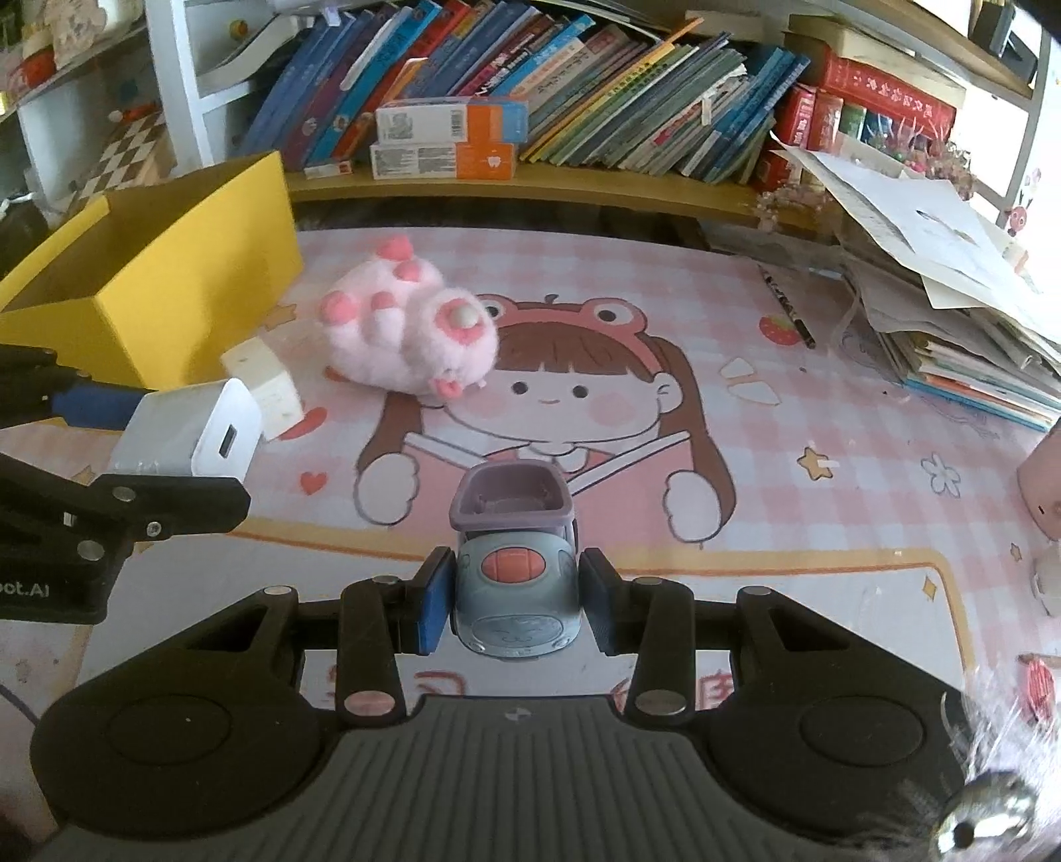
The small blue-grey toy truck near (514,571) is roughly 3 centimetres across.
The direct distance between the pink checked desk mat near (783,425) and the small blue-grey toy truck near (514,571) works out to 24 centimetres.
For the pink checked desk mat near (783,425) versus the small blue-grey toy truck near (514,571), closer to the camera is the small blue-grey toy truck.
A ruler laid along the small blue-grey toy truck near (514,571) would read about 6 centimetres.
